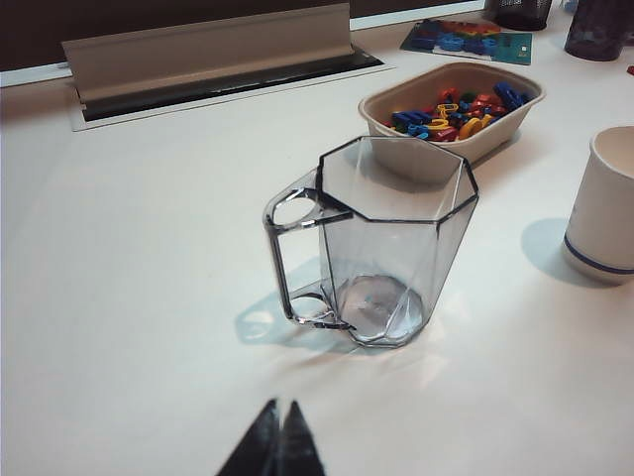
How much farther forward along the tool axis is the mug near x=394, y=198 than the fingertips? 17.9 centimeters.
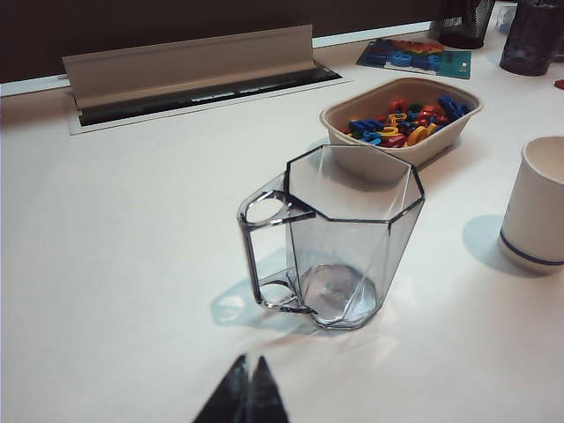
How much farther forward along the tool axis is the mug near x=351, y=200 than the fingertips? 17.7 centimeters.
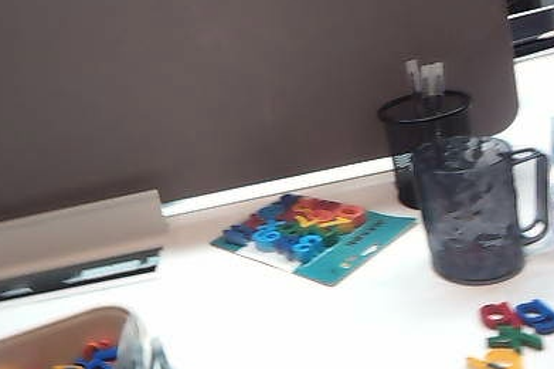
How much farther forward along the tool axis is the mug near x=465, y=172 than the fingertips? 33.0 centimeters.
